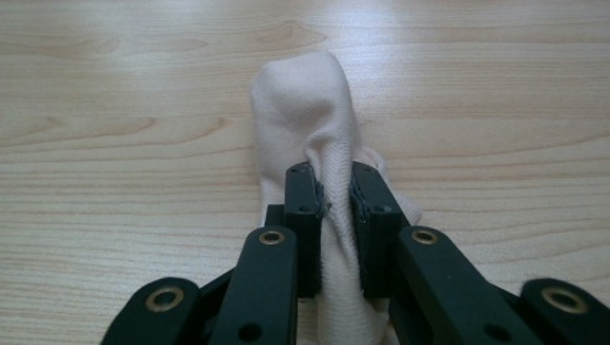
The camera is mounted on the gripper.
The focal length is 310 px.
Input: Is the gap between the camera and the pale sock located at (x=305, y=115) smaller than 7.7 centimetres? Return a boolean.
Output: False
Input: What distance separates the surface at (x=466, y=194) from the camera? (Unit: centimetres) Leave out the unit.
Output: 11.7
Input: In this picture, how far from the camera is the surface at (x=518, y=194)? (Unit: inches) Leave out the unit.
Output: 4.6
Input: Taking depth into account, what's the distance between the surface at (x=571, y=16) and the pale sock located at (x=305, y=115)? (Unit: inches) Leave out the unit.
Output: 7.1
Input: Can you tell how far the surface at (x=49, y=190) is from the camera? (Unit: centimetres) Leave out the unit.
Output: 12.7
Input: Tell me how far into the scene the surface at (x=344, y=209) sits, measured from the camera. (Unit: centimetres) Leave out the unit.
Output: 8.9
